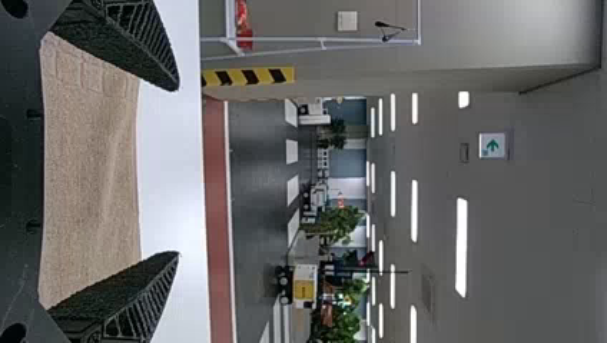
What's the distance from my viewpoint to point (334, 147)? approx. 10.4 m
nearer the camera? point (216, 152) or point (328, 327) point (216, 152)
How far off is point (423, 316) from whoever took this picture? approx. 5.8 m
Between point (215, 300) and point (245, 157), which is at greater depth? point (245, 157)
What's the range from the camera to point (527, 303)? approx. 2.7 m
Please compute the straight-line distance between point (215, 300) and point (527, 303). approx. 2.8 m
